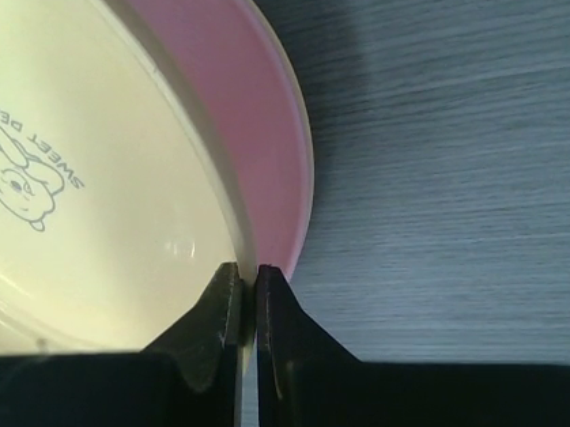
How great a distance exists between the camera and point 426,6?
0.653ft

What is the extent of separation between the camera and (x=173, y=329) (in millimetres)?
93

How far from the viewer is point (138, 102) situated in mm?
147

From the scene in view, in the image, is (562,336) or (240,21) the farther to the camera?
(562,336)

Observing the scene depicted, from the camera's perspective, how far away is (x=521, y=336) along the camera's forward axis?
0.228 m

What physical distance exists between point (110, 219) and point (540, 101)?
0.161 metres

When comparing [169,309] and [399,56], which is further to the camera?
[399,56]

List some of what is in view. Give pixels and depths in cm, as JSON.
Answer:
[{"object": "round pink plate", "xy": [233, 87], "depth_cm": 20.7}, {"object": "round yellow-orange plate", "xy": [2, 140], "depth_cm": 19.2}]

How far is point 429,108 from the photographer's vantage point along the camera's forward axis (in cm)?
21.0

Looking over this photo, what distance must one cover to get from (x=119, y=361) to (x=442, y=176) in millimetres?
198

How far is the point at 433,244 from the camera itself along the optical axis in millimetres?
227

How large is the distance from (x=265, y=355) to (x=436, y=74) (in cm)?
15.5

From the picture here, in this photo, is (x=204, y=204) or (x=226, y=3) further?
(x=226, y=3)

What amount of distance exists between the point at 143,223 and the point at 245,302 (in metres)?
0.078

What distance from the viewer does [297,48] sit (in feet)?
0.713

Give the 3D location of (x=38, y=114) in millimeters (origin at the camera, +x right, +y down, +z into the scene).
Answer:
(-83, -33, 175)

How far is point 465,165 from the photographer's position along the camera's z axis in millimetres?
213

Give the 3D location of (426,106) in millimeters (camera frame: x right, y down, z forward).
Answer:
(55, -42, 210)
